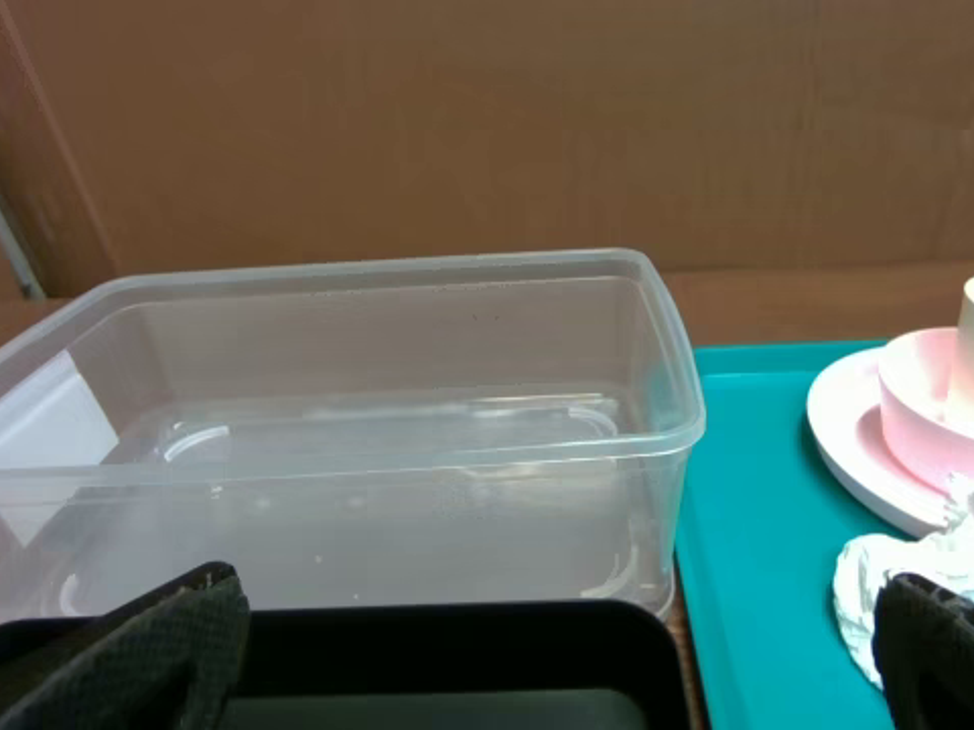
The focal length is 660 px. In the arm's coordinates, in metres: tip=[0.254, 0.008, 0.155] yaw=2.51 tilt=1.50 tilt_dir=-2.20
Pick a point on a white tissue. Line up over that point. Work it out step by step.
White tissue: at (970, 556)
Going straight down, the gripper lands: below the image
Offset right in the image ≈ 0.163 m
Offset up in the image ≈ 0.125 m
Image right, in the arm's axes = (cos(yaw), sin(yaw)) = (cos(2.51), sin(2.51)) = (-0.807, 0.590)
Image up, in the arm's axes = (-sin(yaw), cos(yaw)) = (-0.590, -0.807)
Move = offset right · image right + offset up · image up = 0.163 · (-0.807, 0.590) + 0.125 · (-0.590, -0.807) = (-0.205, -0.005) m
Target = tip + move = (0.254, 0.008) + (-0.205, -0.005) = (0.049, 0.003) m
Length of the move = √((-0.205)² + (-0.005)²) = 0.205 m
Lined up before moving (within 0.02 m)? 0.205 ≥ 0.02, so no
